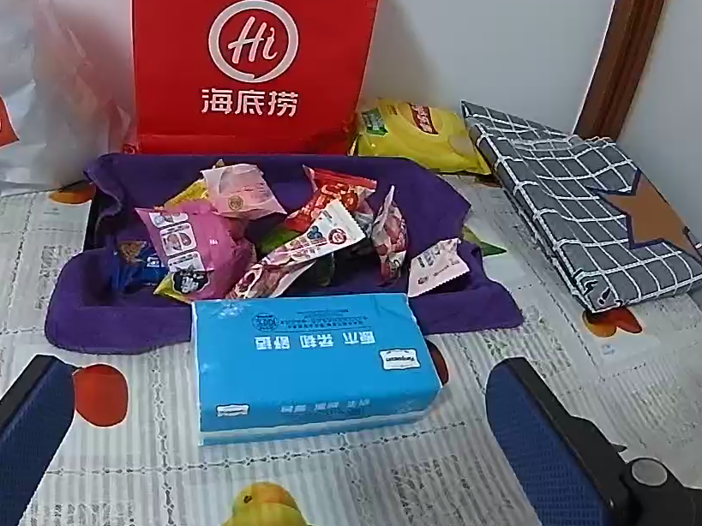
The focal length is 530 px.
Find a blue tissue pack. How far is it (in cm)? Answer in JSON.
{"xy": [287, 367], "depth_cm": 31.0}
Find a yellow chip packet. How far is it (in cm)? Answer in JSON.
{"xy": [429, 135], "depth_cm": 60.2}
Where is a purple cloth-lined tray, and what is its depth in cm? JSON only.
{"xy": [92, 317], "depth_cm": 35.1}
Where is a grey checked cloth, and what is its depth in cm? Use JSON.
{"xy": [554, 174], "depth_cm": 61.3}
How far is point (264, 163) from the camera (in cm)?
53.3
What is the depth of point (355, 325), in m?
0.340
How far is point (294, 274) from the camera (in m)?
0.404
